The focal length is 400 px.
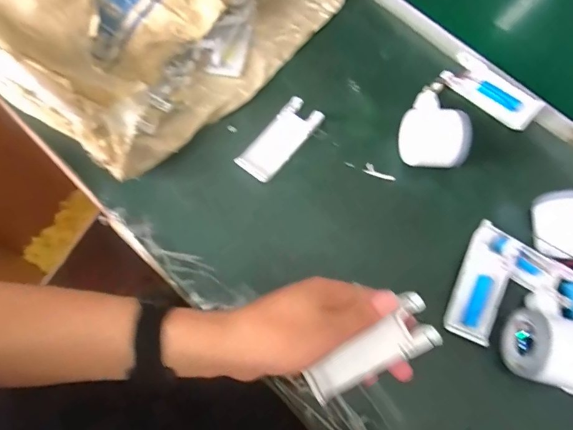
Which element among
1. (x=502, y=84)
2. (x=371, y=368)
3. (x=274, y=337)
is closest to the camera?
(x=274, y=337)

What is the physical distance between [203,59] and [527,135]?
0.385m

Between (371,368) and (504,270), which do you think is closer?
(371,368)

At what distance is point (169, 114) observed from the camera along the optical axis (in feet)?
1.446

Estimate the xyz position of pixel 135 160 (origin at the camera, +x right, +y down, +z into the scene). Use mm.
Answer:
(-157, -57, 419)

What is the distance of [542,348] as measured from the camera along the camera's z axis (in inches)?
13.22

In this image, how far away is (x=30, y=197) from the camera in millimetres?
1139

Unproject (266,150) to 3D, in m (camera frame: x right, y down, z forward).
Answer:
(-0.022, -0.069, 0.433)

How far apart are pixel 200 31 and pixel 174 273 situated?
0.243 m

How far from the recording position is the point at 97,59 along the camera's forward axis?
410 millimetres

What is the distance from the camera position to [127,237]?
0.407 m

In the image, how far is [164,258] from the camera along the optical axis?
1.303ft

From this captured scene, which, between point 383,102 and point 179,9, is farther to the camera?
point 383,102

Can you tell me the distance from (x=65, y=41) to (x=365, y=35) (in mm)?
331

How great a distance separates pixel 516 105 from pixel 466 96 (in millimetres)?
55

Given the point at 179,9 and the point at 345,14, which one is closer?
the point at 179,9

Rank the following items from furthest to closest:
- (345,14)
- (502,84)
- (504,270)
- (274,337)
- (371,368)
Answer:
(345,14)
(502,84)
(504,270)
(371,368)
(274,337)

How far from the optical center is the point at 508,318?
1.246ft

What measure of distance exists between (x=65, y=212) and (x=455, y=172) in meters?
1.184

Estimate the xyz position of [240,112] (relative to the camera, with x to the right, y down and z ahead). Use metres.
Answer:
(-0.053, -0.117, 0.458)

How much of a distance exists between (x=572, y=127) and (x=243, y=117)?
1.244ft

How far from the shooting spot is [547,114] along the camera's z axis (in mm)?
457

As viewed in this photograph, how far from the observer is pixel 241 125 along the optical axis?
17.72 inches
